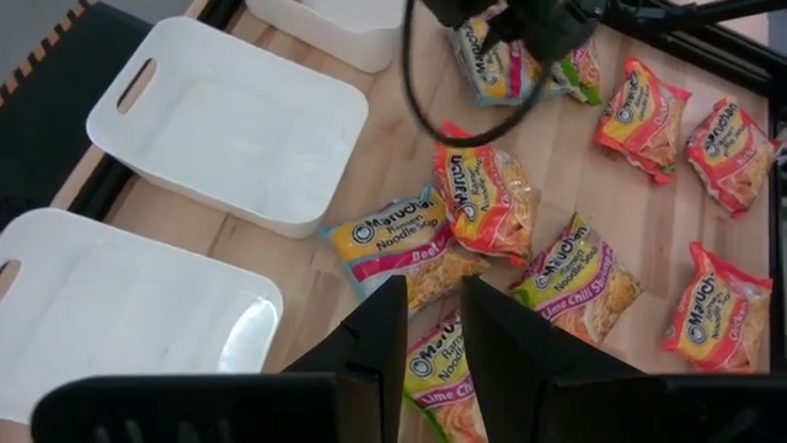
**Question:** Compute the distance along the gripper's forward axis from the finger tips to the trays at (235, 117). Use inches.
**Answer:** 13.0

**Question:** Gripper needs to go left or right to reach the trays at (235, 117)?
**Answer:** left

